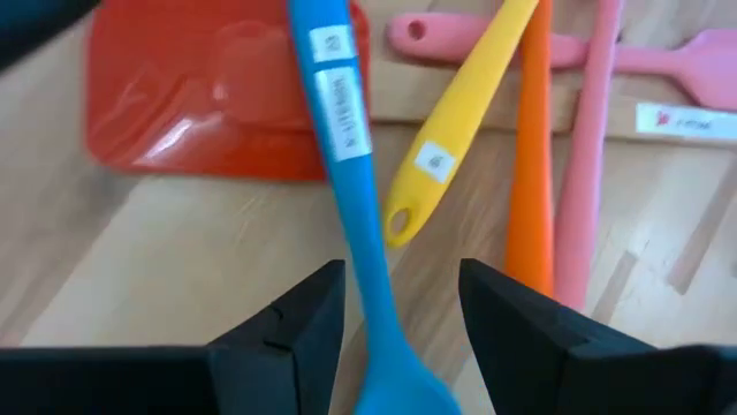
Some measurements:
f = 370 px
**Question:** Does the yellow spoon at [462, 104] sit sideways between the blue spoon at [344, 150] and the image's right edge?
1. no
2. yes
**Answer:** 2.

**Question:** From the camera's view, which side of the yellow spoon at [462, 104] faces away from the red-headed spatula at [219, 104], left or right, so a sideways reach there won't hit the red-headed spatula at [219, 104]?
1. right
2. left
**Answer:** 1.

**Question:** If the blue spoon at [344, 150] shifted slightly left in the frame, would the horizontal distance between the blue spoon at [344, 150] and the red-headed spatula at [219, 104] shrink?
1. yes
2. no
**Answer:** 1.

